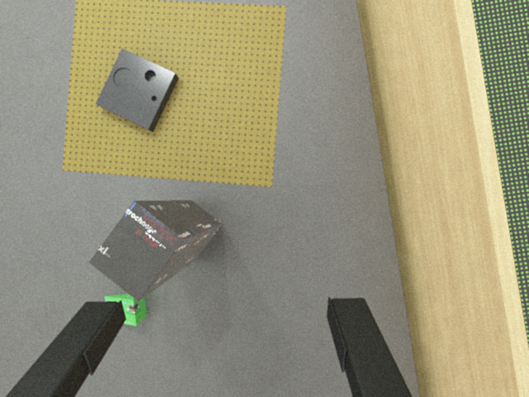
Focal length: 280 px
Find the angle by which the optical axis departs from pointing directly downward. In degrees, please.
3

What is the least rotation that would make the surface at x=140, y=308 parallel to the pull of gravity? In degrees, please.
0

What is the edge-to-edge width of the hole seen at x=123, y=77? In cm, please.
4.2

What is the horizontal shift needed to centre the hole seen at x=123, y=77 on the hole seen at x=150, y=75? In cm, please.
5.6

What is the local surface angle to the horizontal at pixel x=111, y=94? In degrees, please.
0

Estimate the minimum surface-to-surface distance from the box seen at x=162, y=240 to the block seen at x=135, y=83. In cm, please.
16.4

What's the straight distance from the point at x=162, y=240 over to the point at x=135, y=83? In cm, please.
38.2

